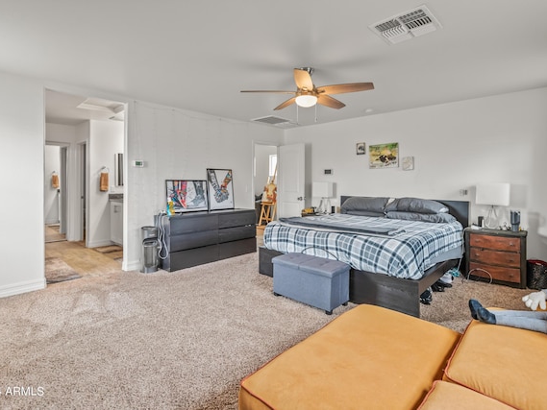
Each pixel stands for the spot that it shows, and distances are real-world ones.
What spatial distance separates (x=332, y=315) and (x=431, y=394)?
71.0 inches

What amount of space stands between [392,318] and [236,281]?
7.97 feet

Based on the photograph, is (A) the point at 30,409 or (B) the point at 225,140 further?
(B) the point at 225,140

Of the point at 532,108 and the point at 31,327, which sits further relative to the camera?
the point at 532,108

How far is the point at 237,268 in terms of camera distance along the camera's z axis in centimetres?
454

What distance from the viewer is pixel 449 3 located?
6.81 feet

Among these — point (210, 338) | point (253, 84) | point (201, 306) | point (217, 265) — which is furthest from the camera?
point (217, 265)

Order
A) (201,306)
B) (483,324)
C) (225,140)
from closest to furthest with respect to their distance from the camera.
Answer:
(483,324)
(201,306)
(225,140)

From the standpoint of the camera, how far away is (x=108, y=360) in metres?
2.20

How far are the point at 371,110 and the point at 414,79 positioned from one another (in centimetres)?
153

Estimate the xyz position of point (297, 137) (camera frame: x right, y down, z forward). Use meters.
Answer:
(0.53, -1.47, 6.71)

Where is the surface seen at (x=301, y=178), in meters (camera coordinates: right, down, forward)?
(0.59, -0.56, 6.37)

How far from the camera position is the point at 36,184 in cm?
372

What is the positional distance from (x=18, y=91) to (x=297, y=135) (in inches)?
183

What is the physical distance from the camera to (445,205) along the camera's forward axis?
15.1ft

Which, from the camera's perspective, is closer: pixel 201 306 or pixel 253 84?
pixel 201 306

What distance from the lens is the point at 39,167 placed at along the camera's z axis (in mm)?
3721

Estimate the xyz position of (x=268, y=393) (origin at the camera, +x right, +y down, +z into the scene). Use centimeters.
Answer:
(-2, 74, 121)

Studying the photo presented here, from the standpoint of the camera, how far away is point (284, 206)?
6812mm

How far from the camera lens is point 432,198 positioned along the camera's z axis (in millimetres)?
4803

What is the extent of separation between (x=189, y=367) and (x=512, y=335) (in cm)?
191

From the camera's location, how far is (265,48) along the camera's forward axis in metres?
2.80

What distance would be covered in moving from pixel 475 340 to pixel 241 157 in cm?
513
